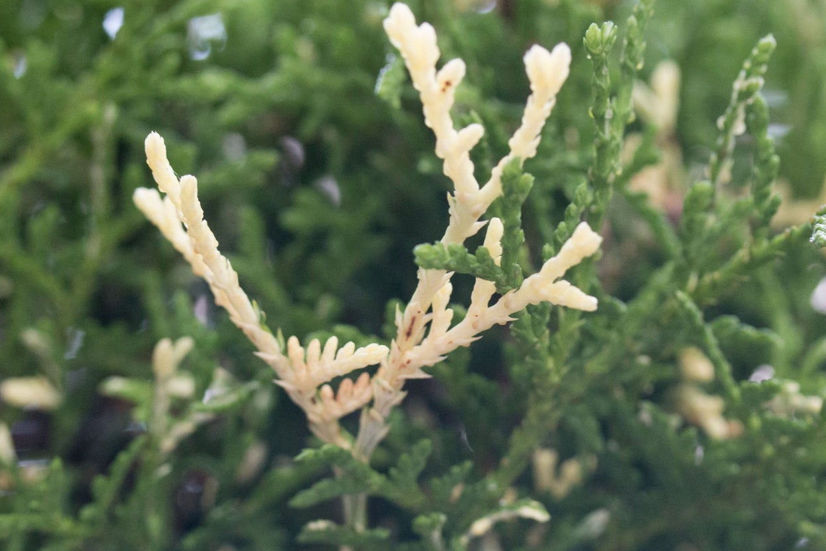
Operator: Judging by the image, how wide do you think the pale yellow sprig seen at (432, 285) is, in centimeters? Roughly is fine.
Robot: about 5 centimetres
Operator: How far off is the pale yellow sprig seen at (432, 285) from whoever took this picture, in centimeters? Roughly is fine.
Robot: about 17 centimetres
